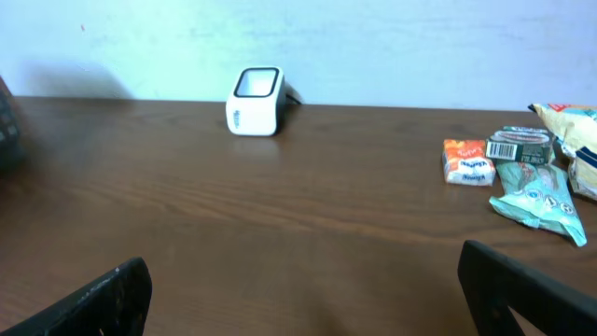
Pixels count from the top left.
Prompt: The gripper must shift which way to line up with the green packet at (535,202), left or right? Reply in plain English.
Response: Confirmed: right.

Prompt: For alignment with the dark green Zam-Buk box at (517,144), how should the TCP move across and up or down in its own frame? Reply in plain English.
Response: Shift 0.257 m right and 0.051 m down.

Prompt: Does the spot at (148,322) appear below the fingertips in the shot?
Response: Yes.

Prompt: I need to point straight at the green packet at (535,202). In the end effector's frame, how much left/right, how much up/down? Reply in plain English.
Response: Move 0.240 m right and 0.086 m down.

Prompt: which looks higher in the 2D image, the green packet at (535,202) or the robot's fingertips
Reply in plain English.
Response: In the 2D image, the green packet at (535,202) appears higher than the robot's fingertips.

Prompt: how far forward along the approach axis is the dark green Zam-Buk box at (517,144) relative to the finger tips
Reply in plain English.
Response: The dark green Zam-Buk box at (517,144): 0.260 m.

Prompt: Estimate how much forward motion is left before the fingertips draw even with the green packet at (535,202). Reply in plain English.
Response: Something like 0.190 m.

